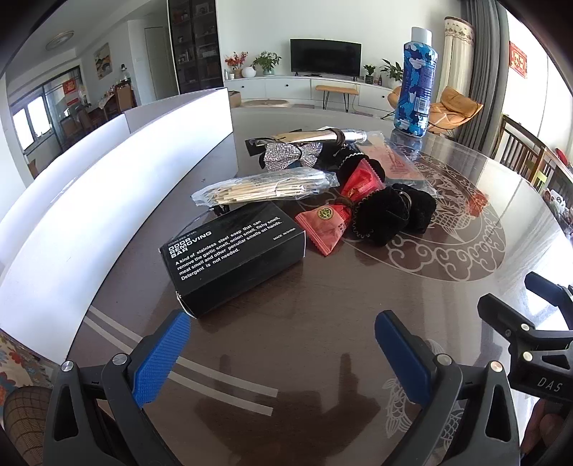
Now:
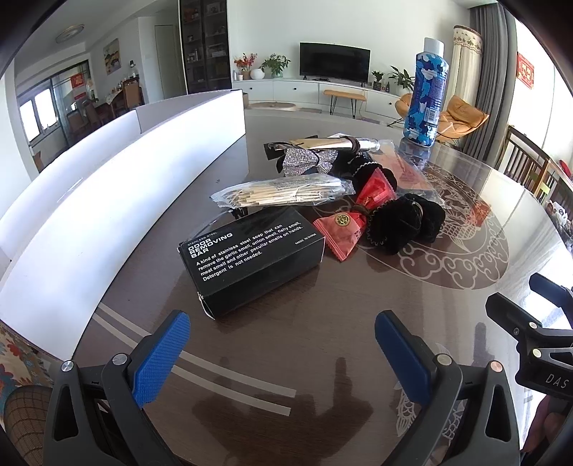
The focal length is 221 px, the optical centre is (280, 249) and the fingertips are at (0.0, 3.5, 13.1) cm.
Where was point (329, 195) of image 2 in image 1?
[312, 188]
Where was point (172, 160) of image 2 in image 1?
[158, 161]
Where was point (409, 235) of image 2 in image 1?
[397, 226]
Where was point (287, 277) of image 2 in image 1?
[268, 274]
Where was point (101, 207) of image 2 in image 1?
[87, 212]
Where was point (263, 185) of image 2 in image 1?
[243, 182]
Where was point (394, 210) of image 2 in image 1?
[379, 201]
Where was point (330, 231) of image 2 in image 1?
[313, 225]
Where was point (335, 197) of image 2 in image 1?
[319, 190]
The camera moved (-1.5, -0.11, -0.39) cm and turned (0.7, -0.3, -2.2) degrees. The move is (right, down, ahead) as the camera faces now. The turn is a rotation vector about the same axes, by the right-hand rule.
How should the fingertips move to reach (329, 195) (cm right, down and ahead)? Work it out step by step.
Same point in image 1: (312, 188)
Lens distortion: too large to triangulate
Estimated depth ≈ 22.6 cm
Right of the camera ≈ 5.2 cm
Down from the camera ≈ -5.7 cm
Offset = (right, down, depth) − fingertips = (5.2, -5.7, 22.6) − (0.0, 3.5, 13.1) = (5.2, -9.2, 9.5) cm
Would closing now pinch that exact spot? no
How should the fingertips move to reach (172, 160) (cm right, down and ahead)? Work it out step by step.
Same point in image 1: (158, 161)
Lens distortion: too large to triangulate
Estimated depth ≈ 23.1 cm
Right of the camera ≈ -13.1 cm
Down from the camera ≈ -10.8 cm
Offset = (right, down, depth) − fingertips = (-13.1, -10.8, 23.1) − (0.0, 3.5, 13.1) = (-13.1, -14.3, 10.0) cm
Would closing now pinch that exact spot? no
